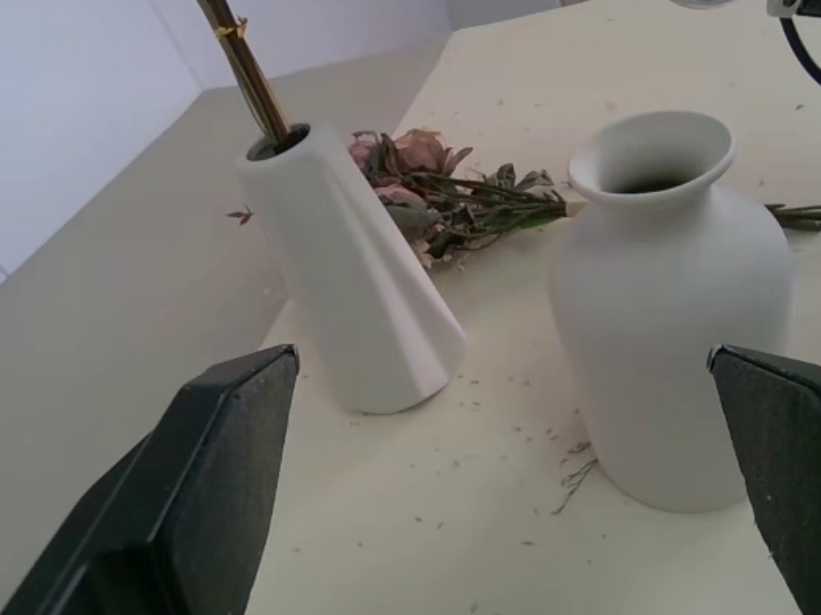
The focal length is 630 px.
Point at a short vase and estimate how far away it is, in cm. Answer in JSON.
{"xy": [668, 305], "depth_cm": 17.1}
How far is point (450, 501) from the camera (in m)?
0.251
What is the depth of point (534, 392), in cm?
27.8
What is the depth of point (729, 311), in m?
0.170
